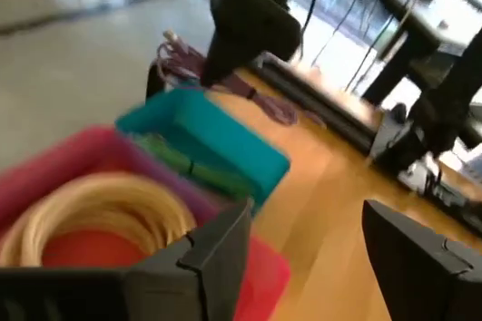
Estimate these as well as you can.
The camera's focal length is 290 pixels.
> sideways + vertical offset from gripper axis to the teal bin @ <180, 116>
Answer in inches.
You'd move 6.0 inches to the left and 1.1 inches down.
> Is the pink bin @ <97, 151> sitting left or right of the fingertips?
Left, judging by the image.
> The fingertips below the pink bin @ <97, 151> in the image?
Yes.
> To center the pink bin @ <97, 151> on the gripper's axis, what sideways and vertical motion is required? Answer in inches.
The sideways and vertical offset from the gripper's axis to the pink bin @ <97, 151> is 8.3 inches to the left and 1.8 inches down.
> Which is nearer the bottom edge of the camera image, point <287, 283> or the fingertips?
Point <287, 283> is nearer the bottom of the camera image than the fingertips.
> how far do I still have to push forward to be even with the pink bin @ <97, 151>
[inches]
Roughly 8.2 inches ahead of the tips.
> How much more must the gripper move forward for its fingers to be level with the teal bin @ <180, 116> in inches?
12.6 inches more.
